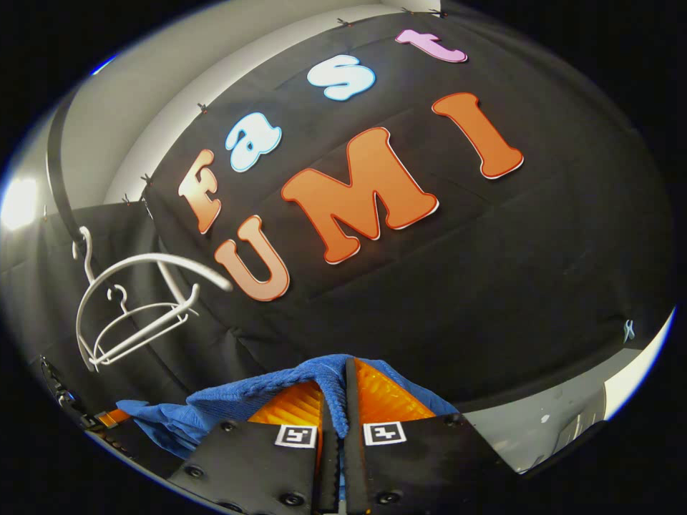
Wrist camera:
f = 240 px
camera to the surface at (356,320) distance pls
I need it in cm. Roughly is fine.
79cm
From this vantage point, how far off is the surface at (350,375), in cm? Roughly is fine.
11cm
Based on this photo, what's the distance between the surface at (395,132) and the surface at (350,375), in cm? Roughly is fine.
68cm
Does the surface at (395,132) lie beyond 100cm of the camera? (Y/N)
N
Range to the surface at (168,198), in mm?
852mm
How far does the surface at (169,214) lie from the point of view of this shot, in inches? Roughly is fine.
34in
